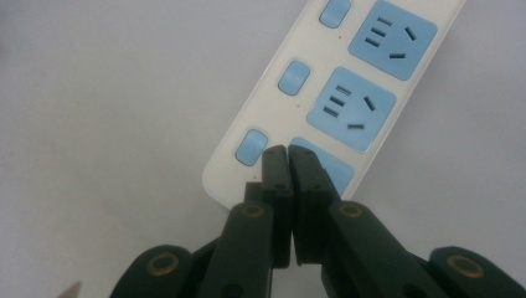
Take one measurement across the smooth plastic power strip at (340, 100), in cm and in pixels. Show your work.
True size ~ 6.9 cm
Edges: (272, 60), (390, 130)
Apparent size = sqrt((390 - 272)**2 + (130 - 60)**2) = 137 px
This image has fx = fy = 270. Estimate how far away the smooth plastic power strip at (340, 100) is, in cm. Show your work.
Distance from the camera = focal length * true size / apparent size = 270 * 6.9 / 137 = 13.6 cm
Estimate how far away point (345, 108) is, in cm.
13.5
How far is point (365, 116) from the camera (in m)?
0.134
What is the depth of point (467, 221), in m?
0.150
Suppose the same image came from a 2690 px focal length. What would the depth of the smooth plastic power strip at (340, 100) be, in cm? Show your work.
Distance from the camera = focal length * true size / apparent size = 2690 * 6.9 / 137 = 135.5 cm
